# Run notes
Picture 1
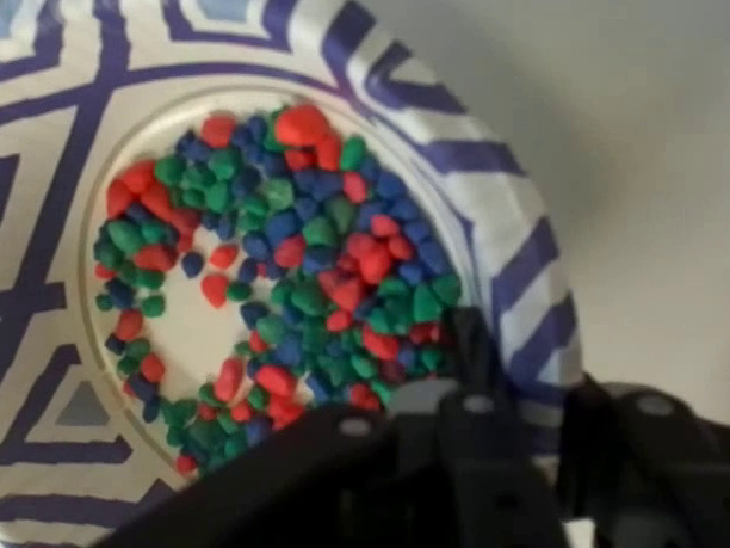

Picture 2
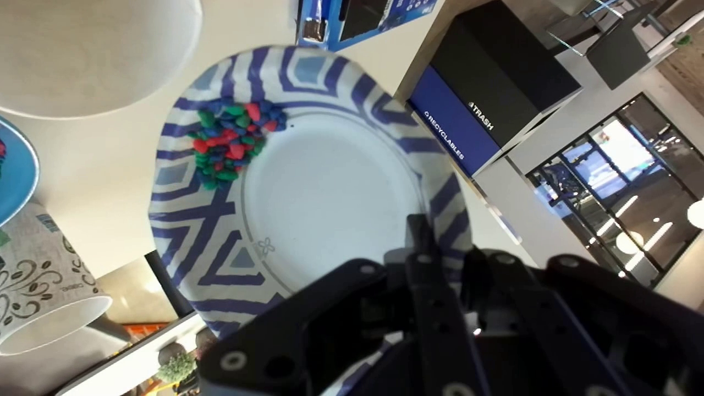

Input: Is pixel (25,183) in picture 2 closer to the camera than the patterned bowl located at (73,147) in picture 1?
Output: no
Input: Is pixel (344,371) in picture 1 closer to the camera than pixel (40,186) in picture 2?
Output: yes
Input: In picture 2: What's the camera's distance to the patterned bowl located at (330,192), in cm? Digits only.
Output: 20.6
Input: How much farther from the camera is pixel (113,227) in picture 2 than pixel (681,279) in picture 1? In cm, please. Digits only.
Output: 31.2
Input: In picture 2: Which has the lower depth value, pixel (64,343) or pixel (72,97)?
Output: pixel (72,97)
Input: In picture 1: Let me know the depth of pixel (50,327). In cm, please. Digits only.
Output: 20.8
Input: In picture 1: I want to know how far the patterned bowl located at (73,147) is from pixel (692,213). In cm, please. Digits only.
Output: 13.4
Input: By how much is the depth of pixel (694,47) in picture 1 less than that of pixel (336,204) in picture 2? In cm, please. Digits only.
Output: 3.0
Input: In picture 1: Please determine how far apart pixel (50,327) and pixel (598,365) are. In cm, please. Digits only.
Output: 12.9
